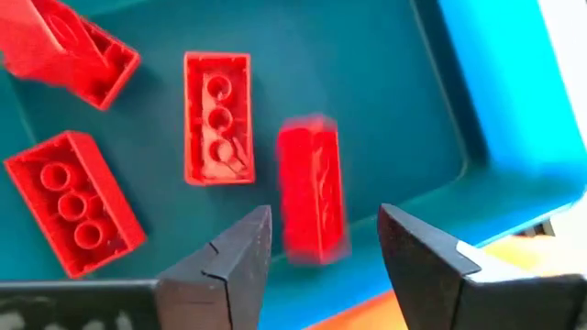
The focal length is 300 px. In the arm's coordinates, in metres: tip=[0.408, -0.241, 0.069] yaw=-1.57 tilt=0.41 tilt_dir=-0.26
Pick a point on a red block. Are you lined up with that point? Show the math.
Red block: pixel (312, 187)
Where the gripper would land: (314, 209)
Offset right in the picture ≈ -0.001 m
Offset up in the picture ≈ 0.010 m
Picture right, in the arm's axes = (cos(yaw), sin(yaw)) = (cos(-1.57), sin(-1.57)) = (0.001, -1.000)
Picture up, in the arm's axes = (-sin(yaw), cos(yaw)) = (1.000, 0.001)
Move = offset right × picture right + offset up × picture up = -0.001 × (0.001, -1.000) + 0.010 × (1.000, 0.001) = (0.010, 0.001) m
New position = tip + move = (0.408, -0.241) + (0.010, 0.001) = (0.418, -0.240) m
Length of the move = √(0.010² + 0.001²) = 0.010 m
Lined up (within 0.02 m)? 0.010 < 0.02, so yes
